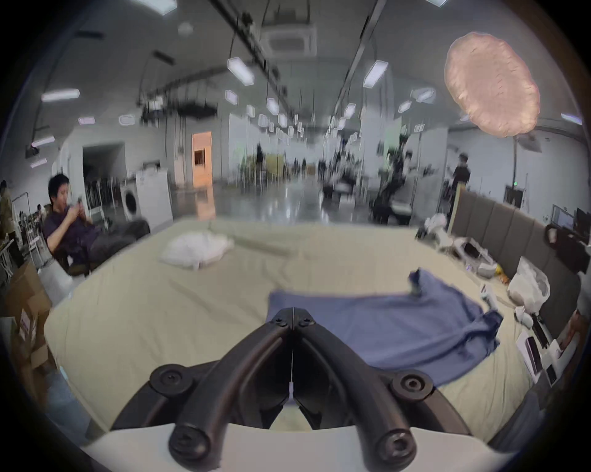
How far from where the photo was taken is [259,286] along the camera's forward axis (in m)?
0.470

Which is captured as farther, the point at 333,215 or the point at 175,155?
the point at 175,155

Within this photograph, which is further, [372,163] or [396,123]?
[372,163]

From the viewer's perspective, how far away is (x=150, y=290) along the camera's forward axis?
39.0 centimetres

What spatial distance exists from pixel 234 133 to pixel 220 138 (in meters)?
0.586

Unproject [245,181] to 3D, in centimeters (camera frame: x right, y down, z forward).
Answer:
(-181.0, -198.2, 589.3)

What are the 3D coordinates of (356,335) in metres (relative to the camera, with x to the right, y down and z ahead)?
(0.132, 0.215, 0.327)

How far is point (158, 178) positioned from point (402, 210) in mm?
3565

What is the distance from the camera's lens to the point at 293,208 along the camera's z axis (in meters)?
3.118

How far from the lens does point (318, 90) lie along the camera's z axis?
5.241 metres

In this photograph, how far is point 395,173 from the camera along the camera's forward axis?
2356 millimetres

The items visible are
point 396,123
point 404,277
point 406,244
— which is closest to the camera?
point 404,277

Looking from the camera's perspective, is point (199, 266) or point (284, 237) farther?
point (284, 237)

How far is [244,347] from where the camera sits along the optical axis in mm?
66

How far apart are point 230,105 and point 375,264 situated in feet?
25.048

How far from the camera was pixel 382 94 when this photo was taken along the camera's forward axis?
13.461 feet

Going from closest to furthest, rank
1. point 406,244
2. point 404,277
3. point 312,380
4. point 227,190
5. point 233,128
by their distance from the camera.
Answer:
1. point 312,380
2. point 404,277
3. point 406,244
4. point 227,190
5. point 233,128

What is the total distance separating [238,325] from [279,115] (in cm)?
724.0

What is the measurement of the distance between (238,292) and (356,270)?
38.1cm

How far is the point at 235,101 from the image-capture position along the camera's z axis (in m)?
5.220

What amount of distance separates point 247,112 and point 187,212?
16.826ft

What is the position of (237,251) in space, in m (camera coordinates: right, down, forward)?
(-0.225, 0.058, 0.647)

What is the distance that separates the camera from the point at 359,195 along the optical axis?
408.8 centimetres
